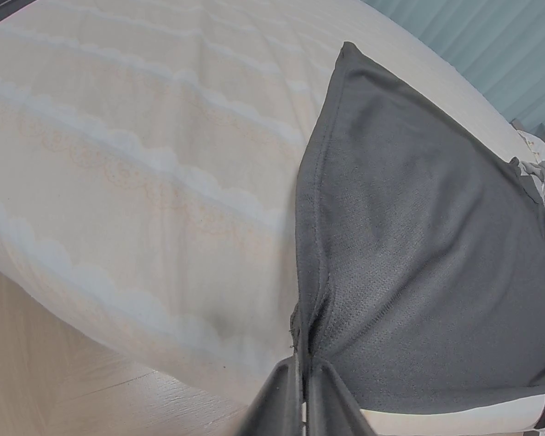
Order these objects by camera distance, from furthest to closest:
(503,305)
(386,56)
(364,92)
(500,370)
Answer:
(386,56) > (364,92) > (503,305) > (500,370)

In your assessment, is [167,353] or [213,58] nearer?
[167,353]

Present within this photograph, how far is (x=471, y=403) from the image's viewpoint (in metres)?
0.113

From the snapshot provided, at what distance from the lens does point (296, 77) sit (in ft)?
0.755

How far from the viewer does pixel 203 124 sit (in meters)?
0.160

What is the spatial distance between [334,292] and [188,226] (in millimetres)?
88

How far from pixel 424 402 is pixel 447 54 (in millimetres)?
1783

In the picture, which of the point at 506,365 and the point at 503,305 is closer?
the point at 506,365

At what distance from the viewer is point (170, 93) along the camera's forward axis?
0.539 feet

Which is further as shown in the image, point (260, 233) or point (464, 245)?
point (464, 245)

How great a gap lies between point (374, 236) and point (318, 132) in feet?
0.317

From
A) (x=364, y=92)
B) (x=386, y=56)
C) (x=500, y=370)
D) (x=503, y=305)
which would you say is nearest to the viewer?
(x=500, y=370)

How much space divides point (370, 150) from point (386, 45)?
49.5 centimetres

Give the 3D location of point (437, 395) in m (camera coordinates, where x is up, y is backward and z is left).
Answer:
(-0.121, -0.112, -0.110)

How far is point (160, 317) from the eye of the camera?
10.6cm

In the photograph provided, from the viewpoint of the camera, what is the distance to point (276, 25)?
0.959ft

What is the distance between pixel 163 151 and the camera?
14.1cm

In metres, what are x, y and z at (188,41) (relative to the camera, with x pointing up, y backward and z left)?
(0.177, -0.208, 0.088)

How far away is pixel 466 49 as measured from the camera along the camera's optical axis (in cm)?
99.6

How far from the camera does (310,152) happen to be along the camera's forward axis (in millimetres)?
176

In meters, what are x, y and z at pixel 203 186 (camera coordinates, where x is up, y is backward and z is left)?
(0.018, -0.138, 0.040)

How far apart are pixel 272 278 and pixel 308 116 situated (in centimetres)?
14.8

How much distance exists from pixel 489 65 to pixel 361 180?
1.771 meters
